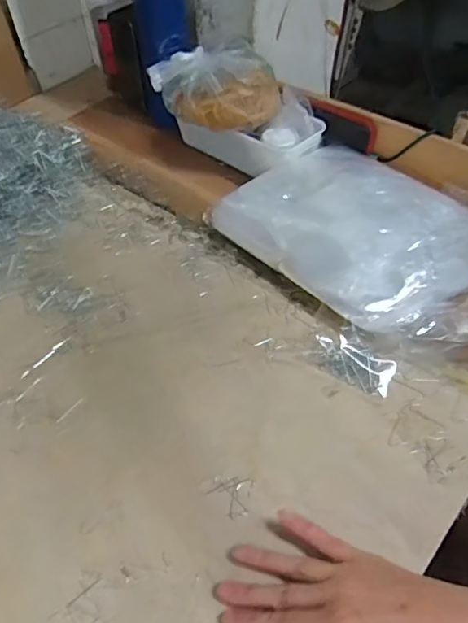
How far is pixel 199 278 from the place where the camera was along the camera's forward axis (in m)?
0.578

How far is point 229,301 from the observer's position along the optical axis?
0.559 metres

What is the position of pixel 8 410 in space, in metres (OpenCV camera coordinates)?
(-0.204, 0.091, 0.466)

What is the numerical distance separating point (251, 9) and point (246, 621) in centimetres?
66.7

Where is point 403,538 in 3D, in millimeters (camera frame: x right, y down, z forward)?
(132, 177, 388)

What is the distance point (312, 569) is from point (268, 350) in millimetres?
216

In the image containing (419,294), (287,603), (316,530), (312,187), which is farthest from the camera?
(312,187)

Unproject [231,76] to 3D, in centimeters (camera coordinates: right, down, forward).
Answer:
(-0.2, -26.8, 62.7)

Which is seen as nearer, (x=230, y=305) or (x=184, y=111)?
(x=230, y=305)

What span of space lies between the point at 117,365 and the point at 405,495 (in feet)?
0.927

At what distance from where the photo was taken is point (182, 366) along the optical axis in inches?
19.51

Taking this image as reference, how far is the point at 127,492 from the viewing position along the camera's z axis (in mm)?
411

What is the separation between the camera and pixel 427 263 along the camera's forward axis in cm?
51.5

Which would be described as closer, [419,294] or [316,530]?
[316,530]

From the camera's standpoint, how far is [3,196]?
61.3cm

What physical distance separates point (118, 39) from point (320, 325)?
1.691 feet

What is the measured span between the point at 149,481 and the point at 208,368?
0.125 metres

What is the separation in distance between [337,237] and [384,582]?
32.9 centimetres

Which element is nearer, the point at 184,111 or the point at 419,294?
the point at 419,294

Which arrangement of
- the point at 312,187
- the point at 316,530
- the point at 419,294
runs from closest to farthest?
the point at 316,530 < the point at 419,294 < the point at 312,187

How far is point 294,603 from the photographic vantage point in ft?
1.085

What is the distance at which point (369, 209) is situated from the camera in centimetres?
55.7

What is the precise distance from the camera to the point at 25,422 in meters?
0.458
